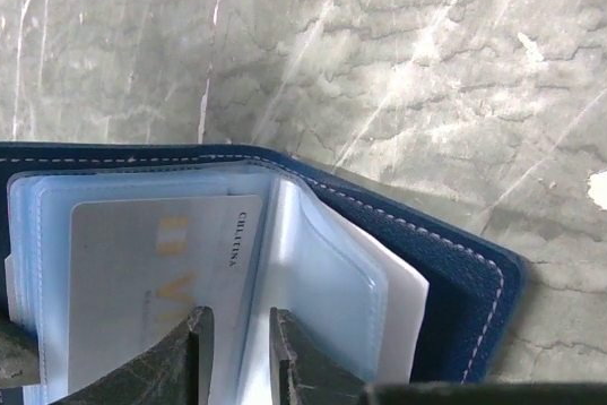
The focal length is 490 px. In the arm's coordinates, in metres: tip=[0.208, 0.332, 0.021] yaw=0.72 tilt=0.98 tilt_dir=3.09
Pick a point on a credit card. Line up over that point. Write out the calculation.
Credit card: at (156, 283)
Spot straight below the gripper: (241, 319)
Gap right in the picture ≈ -0.006 m
Gap up in the picture ≈ 0.016 m
Picture right, in the arm's axes = (cos(yaw), sin(yaw)) = (cos(0.72), sin(0.72)) = (0.752, 0.659)
Picture up, in the arm's axes = (-sin(yaw), cos(yaw)) = (-0.659, 0.752)
Move = gap right × picture right + gap up × picture up = -0.006 × (0.752, 0.659) + 0.016 × (-0.659, 0.752) = (-0.015, 0.008) m
Target = tip + move = (0.208, 0.332) + (-0.015, 0.008) = (0.193, 0.340) m
Distance to move = √((-0.015)² + 0.008²) = 0.017 m
Lined up before moving (within 0.02 m)? 0.017 < 0.02, so yes
